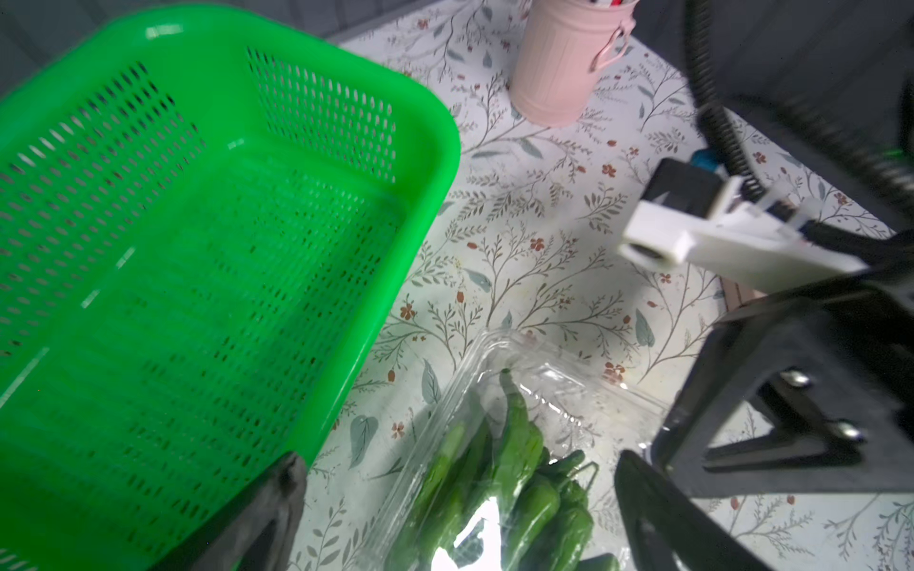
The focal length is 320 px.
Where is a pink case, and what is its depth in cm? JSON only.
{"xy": [572, 34], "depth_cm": 28.5}
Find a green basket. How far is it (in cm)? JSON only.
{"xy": [226, 169], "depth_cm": 30.4}
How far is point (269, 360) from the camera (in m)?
0.25
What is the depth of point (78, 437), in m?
0.21
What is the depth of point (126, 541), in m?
0.20
